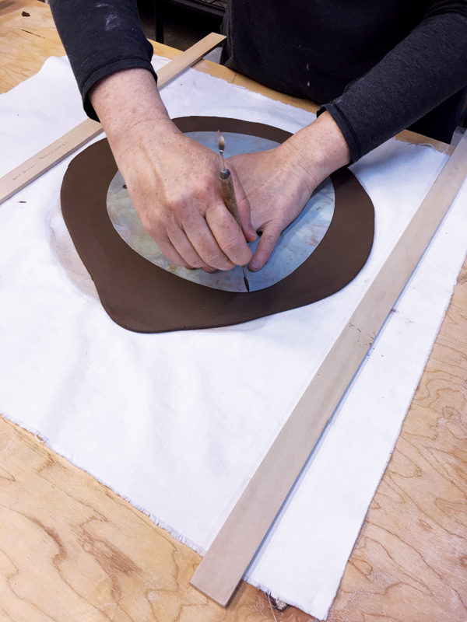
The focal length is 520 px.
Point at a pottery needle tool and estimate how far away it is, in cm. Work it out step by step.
Location: (229, 193)
Edge pixels: (217, 130), (248, 290)
Size in pixels = √((248 - 217)² + (290 - 130)²) = 163 px
True size ≈ 17.0 cm
Depth = focal length × true size / size in pixels = 520 × 17.0 / 163 = 54.2 cm
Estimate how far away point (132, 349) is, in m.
0.620
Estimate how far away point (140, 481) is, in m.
0.540
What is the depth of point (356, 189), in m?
0.775
